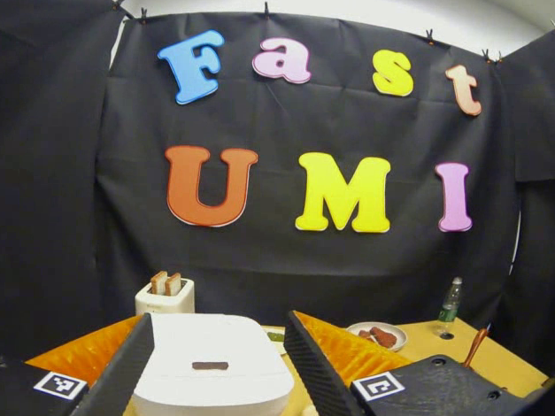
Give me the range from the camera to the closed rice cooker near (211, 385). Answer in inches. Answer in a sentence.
Seen from the camera, the closed rice cooker near (211, 385) lies at a depth of 11 in.
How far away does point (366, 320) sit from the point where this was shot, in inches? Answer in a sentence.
The distance between the lens and point (366, 320) is 38 in.
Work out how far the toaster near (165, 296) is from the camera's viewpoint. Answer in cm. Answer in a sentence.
The camera is separated from the toaster near (165, 296) by 62 cm.
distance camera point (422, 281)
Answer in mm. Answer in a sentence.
Seen from the camera, point (422, 281) lies at a depth of 964 mm.
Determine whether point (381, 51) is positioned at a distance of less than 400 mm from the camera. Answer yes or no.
no
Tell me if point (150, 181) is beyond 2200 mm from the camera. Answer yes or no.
no
